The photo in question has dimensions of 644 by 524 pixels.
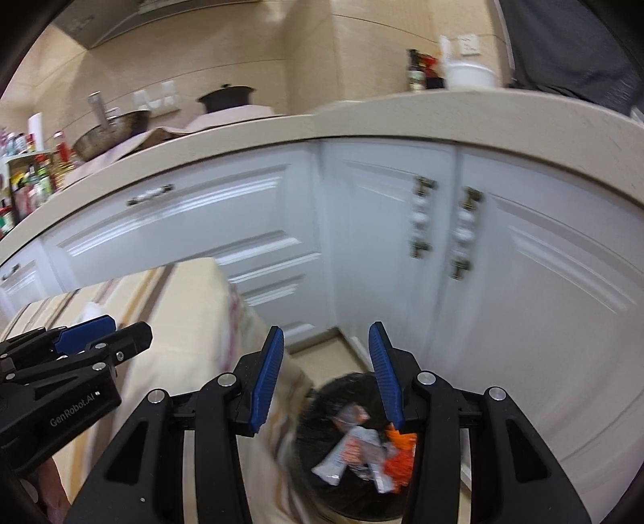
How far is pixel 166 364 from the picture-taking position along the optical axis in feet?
0.630

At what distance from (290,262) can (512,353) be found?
58.3 centimetres

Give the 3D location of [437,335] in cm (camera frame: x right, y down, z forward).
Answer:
(19.4, 11.1, 38.7)

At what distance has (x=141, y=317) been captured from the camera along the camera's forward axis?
25.6cm

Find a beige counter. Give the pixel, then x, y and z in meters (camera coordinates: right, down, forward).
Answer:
(362, 121), at (0.062, -0.247, 0.353)

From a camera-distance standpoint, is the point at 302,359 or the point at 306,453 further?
the point at 302,359

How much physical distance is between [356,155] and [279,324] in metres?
0.565

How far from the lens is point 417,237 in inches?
12.94

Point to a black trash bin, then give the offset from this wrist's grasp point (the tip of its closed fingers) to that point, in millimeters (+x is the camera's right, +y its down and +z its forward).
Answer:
[346, 456], offset (34, 268, 195)

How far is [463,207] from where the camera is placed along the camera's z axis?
243mm

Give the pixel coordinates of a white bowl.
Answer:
[469, 75]

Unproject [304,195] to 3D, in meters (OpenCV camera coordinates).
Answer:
(-0.053, -0.196, 0.619)

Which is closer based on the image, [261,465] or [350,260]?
[261,465]

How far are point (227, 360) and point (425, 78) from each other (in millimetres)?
845

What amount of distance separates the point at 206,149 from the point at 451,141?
46.7 centimetres

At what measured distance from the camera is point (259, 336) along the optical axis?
396mm

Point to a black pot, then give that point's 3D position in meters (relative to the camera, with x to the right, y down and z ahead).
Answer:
[227,99], at (-0.312, -0.544, 0.601)

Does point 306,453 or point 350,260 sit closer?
point 306,453

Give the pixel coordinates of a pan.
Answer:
(108, 129)

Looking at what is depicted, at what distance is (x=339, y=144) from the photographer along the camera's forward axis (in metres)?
0.490

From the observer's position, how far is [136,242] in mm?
466

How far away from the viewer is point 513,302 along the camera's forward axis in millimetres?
232
